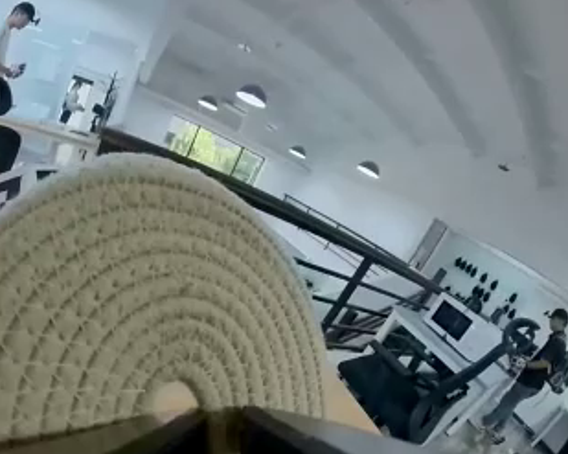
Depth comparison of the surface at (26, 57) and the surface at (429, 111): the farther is the surface at (429, 111).
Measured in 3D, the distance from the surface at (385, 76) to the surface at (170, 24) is 12 feet.
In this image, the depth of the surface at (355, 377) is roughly 4 feet.
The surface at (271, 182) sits 25 feet from the camera.
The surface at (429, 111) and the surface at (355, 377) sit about 17 feet from each other.
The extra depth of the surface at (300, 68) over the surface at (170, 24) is 10 feet.
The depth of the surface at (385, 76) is 15 feet.
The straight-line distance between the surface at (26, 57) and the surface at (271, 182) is 20 feet.
